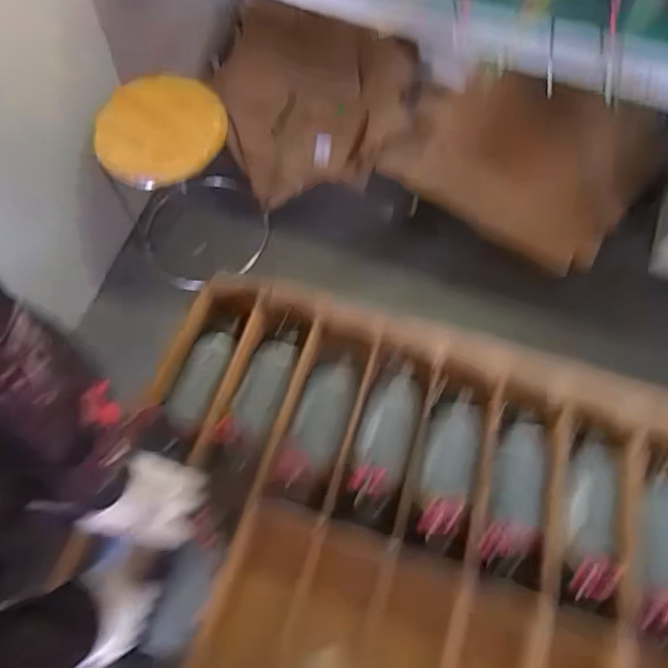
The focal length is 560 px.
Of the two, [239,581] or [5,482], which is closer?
[5,482]

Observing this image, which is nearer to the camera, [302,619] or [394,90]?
[302,619]

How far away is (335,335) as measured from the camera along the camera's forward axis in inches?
31.36

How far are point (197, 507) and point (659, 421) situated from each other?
615mm

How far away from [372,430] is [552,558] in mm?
276

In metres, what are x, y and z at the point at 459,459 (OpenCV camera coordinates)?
(0.159, 0.159, 0.707)

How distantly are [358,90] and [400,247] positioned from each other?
0.52 metres

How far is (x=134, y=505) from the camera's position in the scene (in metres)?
0.61

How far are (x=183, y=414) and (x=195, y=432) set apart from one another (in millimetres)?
30

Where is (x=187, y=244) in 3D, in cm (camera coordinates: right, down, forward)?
(-41.2, -25.3, 157.4)

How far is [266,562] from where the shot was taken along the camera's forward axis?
0.77 meters

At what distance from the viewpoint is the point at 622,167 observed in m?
1.54

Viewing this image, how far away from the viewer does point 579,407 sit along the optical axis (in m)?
0.77

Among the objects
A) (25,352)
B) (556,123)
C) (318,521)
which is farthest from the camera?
(556,123)

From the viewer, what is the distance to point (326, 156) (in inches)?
67.14

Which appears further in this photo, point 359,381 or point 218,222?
point 218,222

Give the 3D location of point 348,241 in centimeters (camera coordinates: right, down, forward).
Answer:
(4.4, -28.0, 168.2)

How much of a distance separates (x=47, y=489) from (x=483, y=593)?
0.49m

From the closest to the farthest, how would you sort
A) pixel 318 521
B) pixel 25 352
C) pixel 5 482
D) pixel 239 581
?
pixel 25 352 → pixel 5 482 → pixel 318 521 → pixel 239 581

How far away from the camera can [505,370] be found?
2.576 ft

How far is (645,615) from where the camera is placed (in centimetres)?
64.4

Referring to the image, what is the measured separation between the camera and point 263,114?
6.028 feet

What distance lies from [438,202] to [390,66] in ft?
1.47
